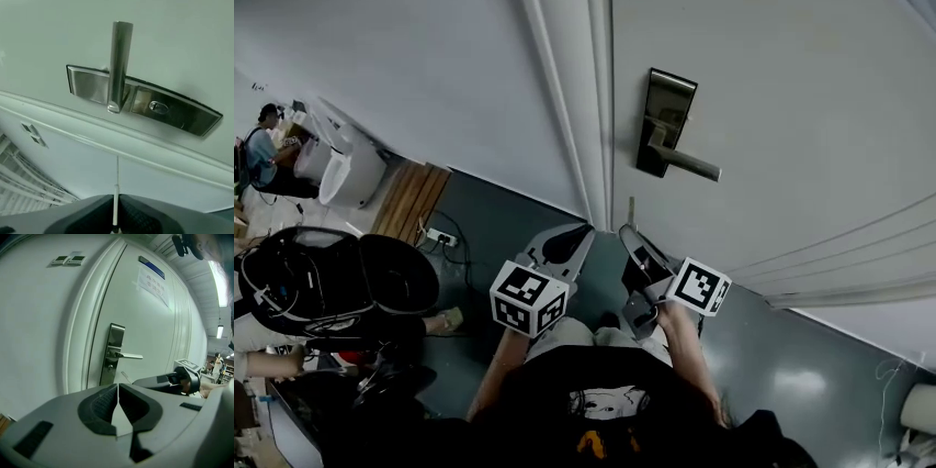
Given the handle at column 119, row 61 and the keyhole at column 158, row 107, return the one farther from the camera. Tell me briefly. The keyhole is deeper.
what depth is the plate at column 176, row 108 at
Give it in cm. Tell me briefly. Depth: 19.4 cm.
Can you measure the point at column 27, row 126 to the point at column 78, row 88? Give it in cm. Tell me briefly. approx 43.4 cm
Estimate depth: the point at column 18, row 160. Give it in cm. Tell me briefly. Maybe 103.2 cm.
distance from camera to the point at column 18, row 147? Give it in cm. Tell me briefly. 98.3 cm from the camera.
